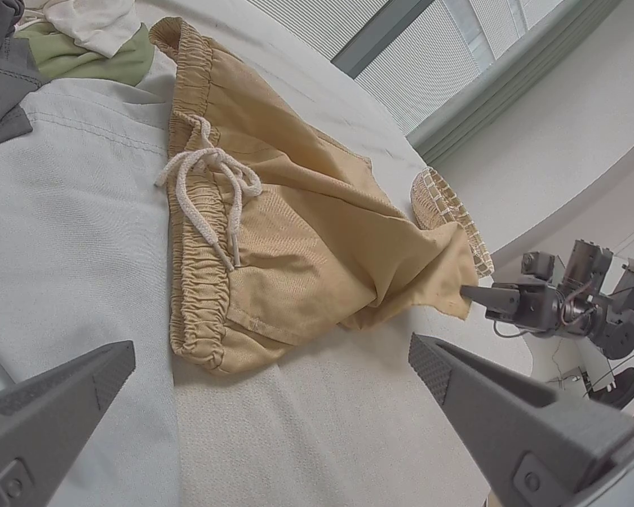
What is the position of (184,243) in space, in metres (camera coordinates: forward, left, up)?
(0.168, 0.081, 0.005)

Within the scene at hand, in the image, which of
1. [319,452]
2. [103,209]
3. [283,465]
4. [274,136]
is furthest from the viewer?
[274,136]

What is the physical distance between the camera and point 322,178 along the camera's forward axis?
0.798 feet

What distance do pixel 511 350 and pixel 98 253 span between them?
96.9cm

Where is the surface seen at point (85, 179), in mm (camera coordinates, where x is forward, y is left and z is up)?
(127, 129, 37)

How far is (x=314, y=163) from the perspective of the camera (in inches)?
10.63

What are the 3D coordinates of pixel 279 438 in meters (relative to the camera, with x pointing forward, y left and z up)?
(0.176, 0.020, -0.120)

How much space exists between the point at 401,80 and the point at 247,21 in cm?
114.6

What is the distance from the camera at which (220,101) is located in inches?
8.23

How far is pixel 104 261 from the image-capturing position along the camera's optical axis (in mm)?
128

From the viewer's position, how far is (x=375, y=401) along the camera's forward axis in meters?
0.27

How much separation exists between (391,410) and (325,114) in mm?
524

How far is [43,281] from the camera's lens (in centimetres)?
9.3

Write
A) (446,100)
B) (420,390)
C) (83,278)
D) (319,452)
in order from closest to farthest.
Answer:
(83,278) → (319,452) → (420,390) → (446,100)

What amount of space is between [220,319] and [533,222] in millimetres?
2167

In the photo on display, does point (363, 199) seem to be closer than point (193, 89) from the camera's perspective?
No

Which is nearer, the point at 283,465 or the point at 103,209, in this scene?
the point at 103,209

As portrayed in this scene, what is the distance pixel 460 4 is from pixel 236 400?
1802 mm

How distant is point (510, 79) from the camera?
1489 mm

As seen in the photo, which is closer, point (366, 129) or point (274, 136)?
point (274, 136)

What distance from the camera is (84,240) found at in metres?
0.12

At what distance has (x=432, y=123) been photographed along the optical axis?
1.71 metres

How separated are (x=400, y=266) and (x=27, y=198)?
28.0cm
